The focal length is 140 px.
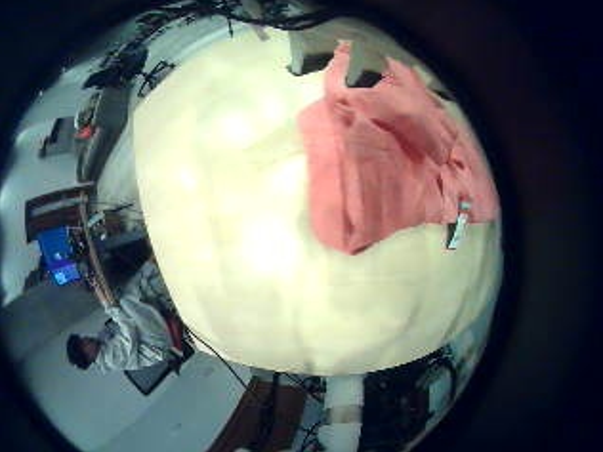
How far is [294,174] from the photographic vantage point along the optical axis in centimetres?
17.5

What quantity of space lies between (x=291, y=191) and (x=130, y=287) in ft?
3.59

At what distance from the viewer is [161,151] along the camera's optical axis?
172mm

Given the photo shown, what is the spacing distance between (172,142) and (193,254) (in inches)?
8.61

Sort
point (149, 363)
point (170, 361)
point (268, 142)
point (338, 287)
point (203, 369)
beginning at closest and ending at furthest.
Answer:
point (268, 142) < point (338, 287) < point (149, 363) < point (170, 361) < point (203, 369)

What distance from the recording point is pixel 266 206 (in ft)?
0.60

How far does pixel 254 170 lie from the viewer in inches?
6.92

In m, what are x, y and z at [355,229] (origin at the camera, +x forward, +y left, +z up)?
(0.136, -0.050, -0.002)

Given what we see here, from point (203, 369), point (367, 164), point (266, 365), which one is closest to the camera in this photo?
point (367, 164)

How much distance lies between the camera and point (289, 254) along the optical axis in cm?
19.0

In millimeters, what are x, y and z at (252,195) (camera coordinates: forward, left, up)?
(181, 61, 42)

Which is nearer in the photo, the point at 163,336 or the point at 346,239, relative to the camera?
the point at 346,239

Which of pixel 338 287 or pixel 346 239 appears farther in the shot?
pixel 338 287

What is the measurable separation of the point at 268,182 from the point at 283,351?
30.6 centimetres

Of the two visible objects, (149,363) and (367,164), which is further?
(149,363)

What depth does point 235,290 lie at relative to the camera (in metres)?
0.20

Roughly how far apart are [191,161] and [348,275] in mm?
288

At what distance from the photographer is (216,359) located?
3.311 feet

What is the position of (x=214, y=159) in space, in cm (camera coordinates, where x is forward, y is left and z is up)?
(17.5, 11.6, 10.4)

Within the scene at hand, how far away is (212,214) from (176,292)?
9.07 inches

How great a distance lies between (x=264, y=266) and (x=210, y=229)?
0.10 meters

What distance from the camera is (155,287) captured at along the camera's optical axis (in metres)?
0.56

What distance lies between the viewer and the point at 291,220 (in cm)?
18.4
